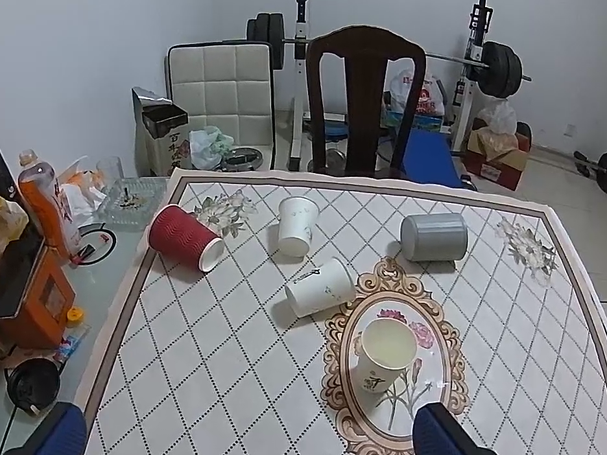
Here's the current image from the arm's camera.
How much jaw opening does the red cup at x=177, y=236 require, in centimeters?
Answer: 6.7 centimeters.
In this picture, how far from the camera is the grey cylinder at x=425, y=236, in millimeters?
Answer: 535 millimeters.
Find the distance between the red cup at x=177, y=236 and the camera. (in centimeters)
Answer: 56.8 centimeters.
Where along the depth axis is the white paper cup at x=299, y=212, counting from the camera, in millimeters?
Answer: 592 millimeters.
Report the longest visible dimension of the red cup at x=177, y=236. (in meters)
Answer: 0.112 meters.
